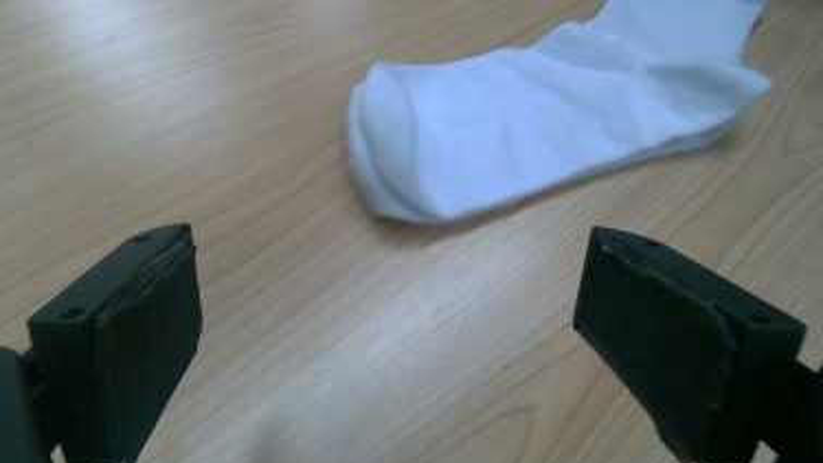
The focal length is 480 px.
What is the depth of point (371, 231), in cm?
18.3
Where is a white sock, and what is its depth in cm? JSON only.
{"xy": [486, 128], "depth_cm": 20.2}
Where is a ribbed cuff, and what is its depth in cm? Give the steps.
Pixel: (672, 27)
Edges: (602, 31), (749, 31)
Span in the image = 749 − 602 = 147 px
Real span ≈ 7.9 cm
Distance from the camera = focal length × real span ÷ span in the image = 480 × 7.9 ÷ 147 = 25.8 cm
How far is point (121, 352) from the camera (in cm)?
7.2
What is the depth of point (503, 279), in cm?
17.2
